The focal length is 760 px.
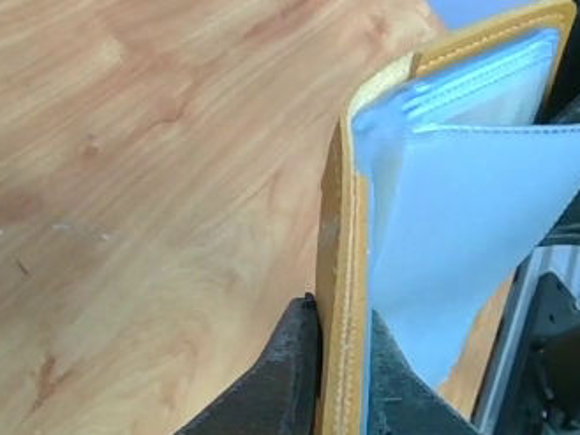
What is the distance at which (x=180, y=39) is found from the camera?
1.433 ft

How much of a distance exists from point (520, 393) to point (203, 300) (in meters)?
0.241

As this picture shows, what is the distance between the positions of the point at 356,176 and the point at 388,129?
0.068ft

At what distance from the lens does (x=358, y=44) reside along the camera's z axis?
565 millimetres

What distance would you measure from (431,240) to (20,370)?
203 millimetres

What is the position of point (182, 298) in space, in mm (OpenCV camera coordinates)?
(-49, 38, 357)

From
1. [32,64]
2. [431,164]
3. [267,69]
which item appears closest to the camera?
[431,164]

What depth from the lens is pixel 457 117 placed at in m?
0.143

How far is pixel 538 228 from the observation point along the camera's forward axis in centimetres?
16.6

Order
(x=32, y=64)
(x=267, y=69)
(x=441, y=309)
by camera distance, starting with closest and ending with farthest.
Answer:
(x=441, y=309), (x=32, y=64), (x=267, y=69)

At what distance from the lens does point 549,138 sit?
147 mm

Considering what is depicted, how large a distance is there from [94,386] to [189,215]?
105mm

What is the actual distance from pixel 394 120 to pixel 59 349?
22.2 centimetres

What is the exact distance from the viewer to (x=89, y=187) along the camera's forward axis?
35.1 centimetres

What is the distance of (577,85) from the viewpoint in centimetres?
18.5

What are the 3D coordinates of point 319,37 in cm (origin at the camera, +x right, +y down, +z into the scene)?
(2.2, -12.5, 53.4)

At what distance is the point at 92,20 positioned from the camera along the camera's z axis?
39.9cm

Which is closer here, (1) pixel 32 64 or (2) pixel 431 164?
(2) pixel 431 164

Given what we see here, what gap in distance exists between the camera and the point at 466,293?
0.170 metres

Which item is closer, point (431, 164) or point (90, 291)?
point (431, 164)

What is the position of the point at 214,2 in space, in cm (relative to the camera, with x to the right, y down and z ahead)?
(-4.5, -13.1, 47.3)

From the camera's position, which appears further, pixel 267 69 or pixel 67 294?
pixel 267 69

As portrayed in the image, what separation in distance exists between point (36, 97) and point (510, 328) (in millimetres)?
346
